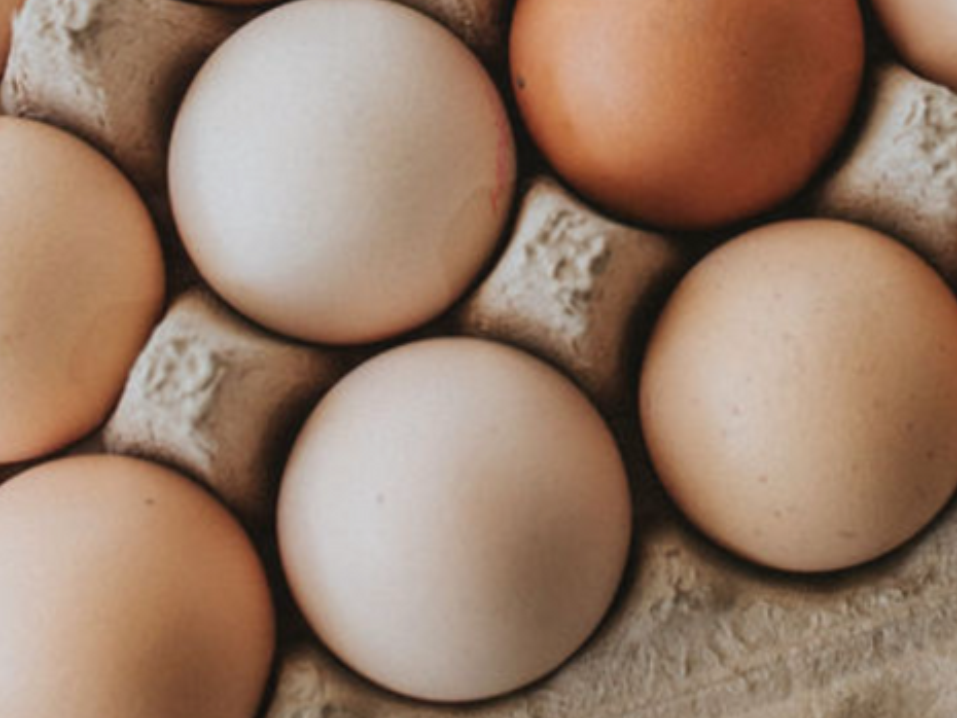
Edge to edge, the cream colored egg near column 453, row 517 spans 4.4 cm.
